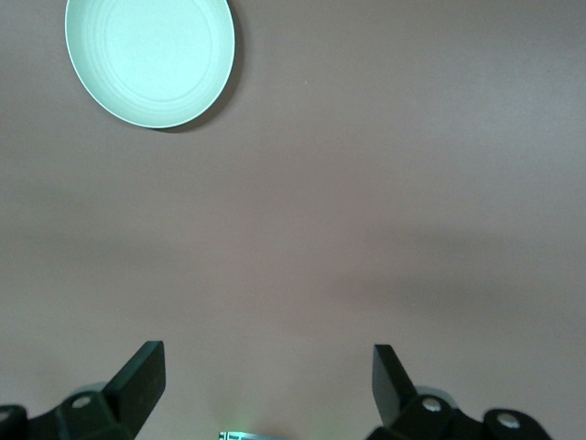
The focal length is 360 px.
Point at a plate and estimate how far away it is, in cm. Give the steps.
Location: (153, 60)
Opposite edges: (72, 64), (232, 64)
Size in the image = 232 - 72 = 160 px
Actual size ≈ 21.6 cm
Distance from the camera = focal length × actual size / size in the image = 360 × 21.6 / 160 = 48.6 cm
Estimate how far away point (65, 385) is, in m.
0.63
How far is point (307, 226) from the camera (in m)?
0.55
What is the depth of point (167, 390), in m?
0.62
